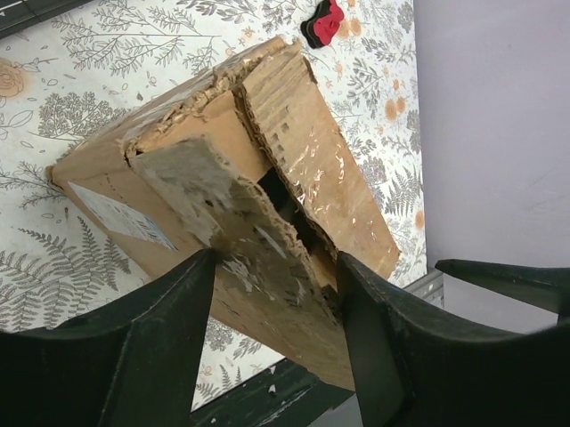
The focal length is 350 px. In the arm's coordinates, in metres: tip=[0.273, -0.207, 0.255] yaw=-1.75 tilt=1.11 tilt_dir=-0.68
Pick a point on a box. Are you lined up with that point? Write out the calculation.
Box: pixel (248, 120)
Going straight down, the gripper lands at: (154, 246)
Error right in the picture ≈ -0.003 m
Error up in the picture ≈ 0.062 m
Picture right, in the arm's axes = (cos(yaw), sin(yaw)) = (cos(-1.75), sin(-1.75)) = (-0.178, -0.984)
Picture up, in the arm's axes = (-sin(yaw), cos(yaw)) = (0.984, -0.178)
Move = error right · picture right + error up · picture up = -0.003 · (-0.178, -0.984) + 0.062 · (0.984, -0.178) = (0.062, -0.008) m
Goal = tip + move = (0.273, -0.207) + (0.062, -0.008) = (0.335, -0.215) m
Length of the move = √(0.062² + (-0.008)²) = 0.063 m
Lined up (within 0.02 m)? 0.063 ≥ 0.02, so no
